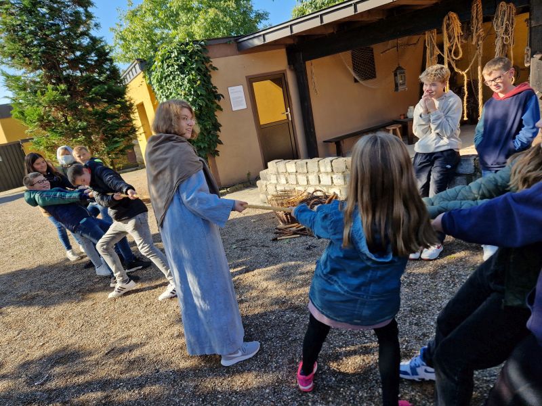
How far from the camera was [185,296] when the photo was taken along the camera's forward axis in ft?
7.88

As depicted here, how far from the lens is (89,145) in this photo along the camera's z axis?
8.58m

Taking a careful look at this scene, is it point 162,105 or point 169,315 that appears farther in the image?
point 169,315

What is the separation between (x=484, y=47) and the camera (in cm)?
978

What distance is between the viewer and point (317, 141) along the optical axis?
349 inches

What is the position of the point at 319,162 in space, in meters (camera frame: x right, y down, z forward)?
(0.74, -0.63, 5.14)

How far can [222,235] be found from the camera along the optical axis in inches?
212

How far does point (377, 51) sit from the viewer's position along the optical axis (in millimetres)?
9453

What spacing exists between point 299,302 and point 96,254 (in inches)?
118

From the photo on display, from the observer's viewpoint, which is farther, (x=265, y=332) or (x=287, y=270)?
(x=287, y=270)

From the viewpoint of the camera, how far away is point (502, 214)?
3.85 feet

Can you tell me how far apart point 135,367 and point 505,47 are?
6.45m

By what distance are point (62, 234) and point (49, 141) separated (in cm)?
448

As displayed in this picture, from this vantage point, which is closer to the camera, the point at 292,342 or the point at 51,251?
the point at 292,342

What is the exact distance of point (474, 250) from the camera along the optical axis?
3.48 m

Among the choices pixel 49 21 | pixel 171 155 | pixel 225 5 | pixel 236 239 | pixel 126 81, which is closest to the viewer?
pixel 171 155

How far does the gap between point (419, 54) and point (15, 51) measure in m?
10.7

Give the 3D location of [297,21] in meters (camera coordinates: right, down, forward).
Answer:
(0.53, -3.59, 6.66)

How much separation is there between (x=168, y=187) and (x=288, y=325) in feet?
5.02

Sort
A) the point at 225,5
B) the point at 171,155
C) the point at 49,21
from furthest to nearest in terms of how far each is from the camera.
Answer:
1. the point at 225,5
2. the point at 49,21
3. the point at 171,155

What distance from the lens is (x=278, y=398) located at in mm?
2113

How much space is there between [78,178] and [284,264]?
2.36m

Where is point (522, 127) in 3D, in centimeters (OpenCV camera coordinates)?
(225, -68, 302)
